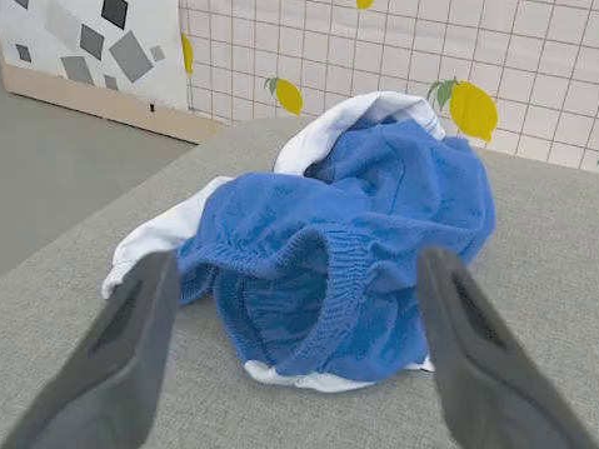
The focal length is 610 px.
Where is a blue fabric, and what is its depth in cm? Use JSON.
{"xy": [307, 244], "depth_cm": 25.4}
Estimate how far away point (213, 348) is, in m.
0.302
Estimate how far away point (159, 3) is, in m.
1.182
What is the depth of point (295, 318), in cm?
27.7
